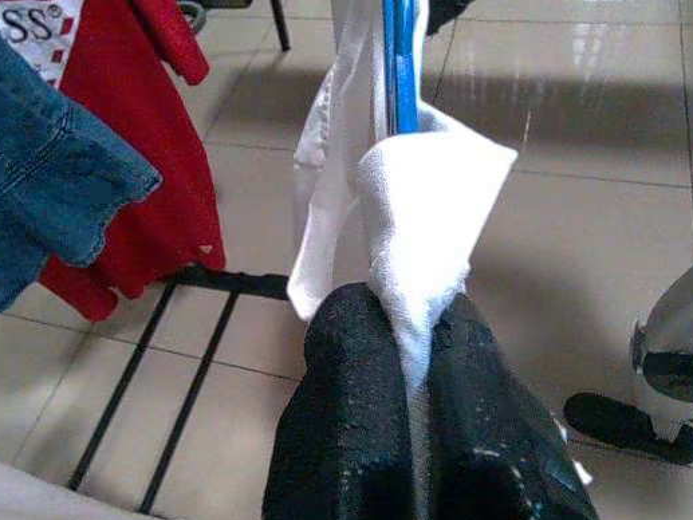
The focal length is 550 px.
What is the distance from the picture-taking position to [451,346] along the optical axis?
69mm

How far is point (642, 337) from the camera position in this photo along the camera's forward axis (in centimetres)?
61.6

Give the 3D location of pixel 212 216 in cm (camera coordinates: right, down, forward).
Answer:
(-23.2, -7.4, 94.6)

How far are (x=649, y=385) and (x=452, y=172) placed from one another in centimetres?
65.3

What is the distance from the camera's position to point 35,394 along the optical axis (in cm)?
105.0

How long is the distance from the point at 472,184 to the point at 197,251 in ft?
3.14

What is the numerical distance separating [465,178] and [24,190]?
0.60 meters

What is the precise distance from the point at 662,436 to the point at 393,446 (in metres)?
0.91

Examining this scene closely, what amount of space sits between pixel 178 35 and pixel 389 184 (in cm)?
71.0

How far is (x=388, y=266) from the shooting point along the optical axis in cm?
7.7

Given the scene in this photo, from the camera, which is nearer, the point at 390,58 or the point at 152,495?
the point at 390,58

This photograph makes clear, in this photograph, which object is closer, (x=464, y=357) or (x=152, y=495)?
(x=464, y=357)

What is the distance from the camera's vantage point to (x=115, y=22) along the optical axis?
0.66 m

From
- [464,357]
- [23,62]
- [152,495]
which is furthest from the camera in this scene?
[152,495]

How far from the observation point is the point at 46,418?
3.326 ft

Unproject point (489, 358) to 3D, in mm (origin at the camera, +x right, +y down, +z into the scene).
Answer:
(18, 12, 67)

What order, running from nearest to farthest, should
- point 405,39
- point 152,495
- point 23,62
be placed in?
point 405,39 < point 23,62 < point 152,495

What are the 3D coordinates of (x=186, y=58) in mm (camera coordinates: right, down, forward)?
(-210, -265, 721)

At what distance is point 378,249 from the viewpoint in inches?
3.22

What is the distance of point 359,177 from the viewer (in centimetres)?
9.2

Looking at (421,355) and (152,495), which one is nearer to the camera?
(421,355)

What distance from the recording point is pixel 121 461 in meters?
0.94

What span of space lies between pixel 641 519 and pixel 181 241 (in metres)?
0.85
